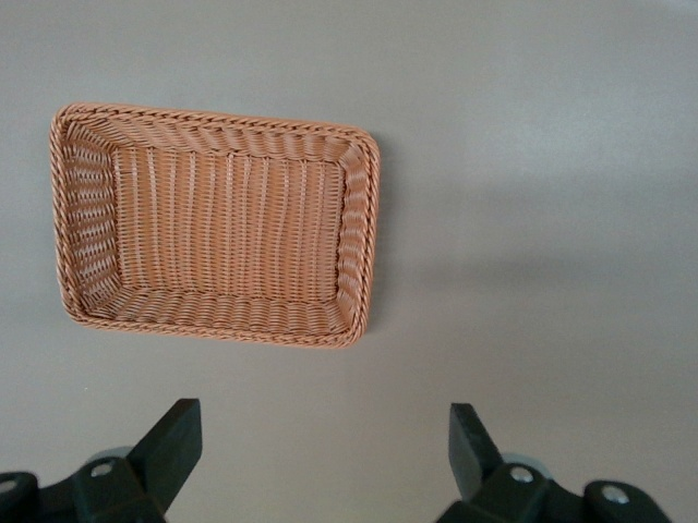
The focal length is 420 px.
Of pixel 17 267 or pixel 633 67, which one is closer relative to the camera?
pixel 633 67

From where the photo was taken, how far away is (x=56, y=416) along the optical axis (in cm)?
56.4

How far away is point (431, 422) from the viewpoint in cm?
57.3

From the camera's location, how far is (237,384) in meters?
0.559

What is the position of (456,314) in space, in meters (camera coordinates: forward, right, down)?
(0.543, 0.133, 0.062)

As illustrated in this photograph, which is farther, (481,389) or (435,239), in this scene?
(481,389)

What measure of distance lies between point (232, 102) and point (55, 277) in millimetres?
314

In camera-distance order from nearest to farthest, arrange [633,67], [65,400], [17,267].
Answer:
[633,67], [17,267], [65,400]

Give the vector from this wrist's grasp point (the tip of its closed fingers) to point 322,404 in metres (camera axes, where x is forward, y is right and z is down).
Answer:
(0.402, -0.030, 0.124)

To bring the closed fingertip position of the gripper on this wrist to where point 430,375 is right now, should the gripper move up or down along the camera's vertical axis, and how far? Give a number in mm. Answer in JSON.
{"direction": "down", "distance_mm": 82}

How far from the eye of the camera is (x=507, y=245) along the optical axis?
52.6cm

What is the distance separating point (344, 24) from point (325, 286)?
0.996 ft

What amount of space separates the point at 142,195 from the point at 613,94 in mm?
570

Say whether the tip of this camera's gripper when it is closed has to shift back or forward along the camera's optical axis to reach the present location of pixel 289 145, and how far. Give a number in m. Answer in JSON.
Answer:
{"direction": "forward", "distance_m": 0.307}

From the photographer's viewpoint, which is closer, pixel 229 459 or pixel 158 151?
pixel 158 151

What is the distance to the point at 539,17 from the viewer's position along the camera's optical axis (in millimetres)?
475

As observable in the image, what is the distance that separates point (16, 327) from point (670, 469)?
0.906 m

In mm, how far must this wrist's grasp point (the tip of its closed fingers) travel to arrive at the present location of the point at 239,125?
360

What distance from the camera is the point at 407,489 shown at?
1.948ft

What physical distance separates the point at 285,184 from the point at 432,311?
0.242 metres

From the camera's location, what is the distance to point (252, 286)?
0.530m

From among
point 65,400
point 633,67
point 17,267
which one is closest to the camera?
point 633,67

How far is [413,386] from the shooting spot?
0.562 meters

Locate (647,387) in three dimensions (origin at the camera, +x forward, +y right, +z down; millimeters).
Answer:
(567, 399, 164)

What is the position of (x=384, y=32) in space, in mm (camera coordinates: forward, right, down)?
(475, 36, -265)

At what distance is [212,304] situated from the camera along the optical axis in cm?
51.7

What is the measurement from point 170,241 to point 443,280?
0.341m
